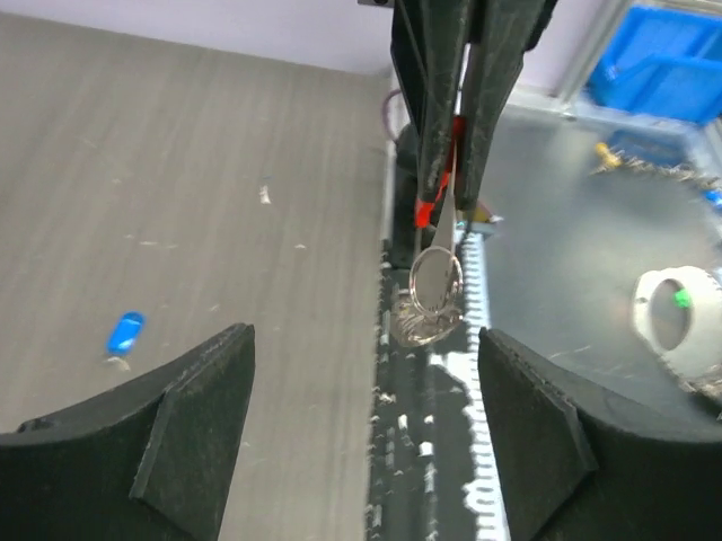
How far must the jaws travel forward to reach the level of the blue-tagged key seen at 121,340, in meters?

0.176 meters.

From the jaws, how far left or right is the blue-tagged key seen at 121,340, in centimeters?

Left 24.6 centimeters.

